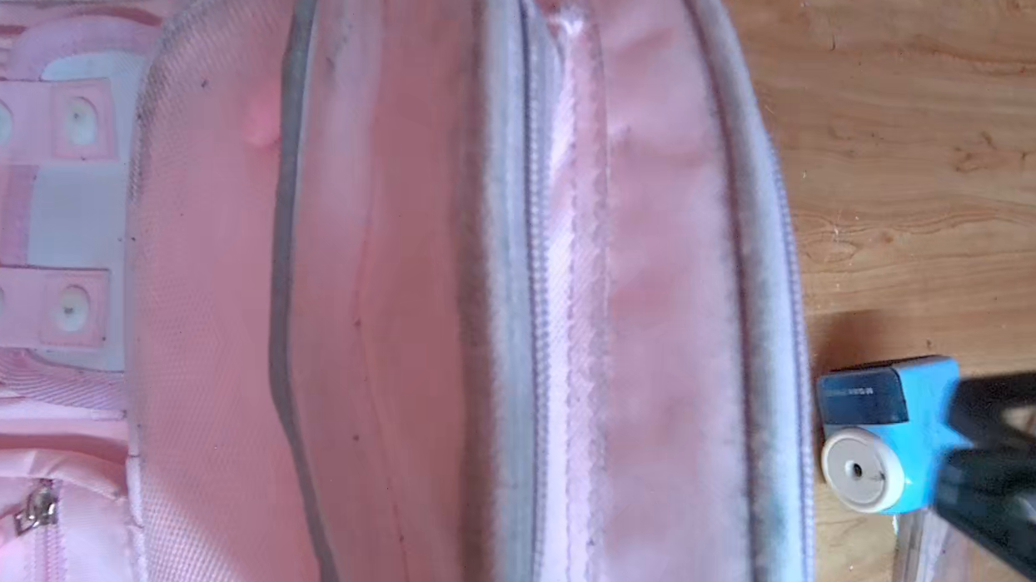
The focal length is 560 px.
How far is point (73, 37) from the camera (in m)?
0.206
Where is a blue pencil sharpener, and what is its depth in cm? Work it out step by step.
Pixel: (883, 405)
Endpoints: (884, 364), (901, 512)
Apparent span = sqrt((901 - 884)^2 + (512 - 364)^2) = 149 px
Real span ≈ 8.4 cm
Distance from the camera = focal length * real span / apparent span = 560 * 8.4 / 149 = 31.6 cm
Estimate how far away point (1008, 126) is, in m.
0.459
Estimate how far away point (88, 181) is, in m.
0.202
